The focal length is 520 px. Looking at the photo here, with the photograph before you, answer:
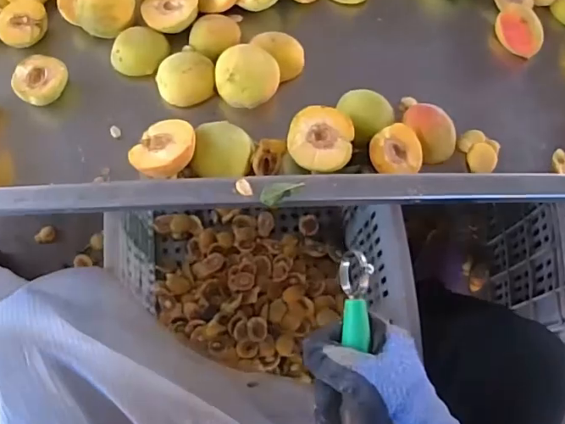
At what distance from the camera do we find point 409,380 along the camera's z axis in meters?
0.343

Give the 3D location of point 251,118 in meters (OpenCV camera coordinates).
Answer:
(-0.030, -0.094, 0.526)

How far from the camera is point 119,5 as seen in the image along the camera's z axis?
0.498 m

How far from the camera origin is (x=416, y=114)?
493mm

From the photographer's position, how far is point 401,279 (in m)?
0.607

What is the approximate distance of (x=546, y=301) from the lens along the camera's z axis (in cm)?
69.1

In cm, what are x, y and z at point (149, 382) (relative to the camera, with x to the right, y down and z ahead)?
(-10.5, 14.2, 40.7)

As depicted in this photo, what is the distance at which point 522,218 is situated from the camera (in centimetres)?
77.5

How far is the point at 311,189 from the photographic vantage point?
42.5cm

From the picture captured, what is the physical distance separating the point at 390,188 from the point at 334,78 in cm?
16.2

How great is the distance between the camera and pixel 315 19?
56.0 centimetres

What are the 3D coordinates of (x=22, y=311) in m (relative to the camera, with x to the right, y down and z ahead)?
(-0.219, 0.086, 0.400)

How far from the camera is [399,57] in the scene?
21.58 inches

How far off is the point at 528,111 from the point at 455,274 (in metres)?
0.405
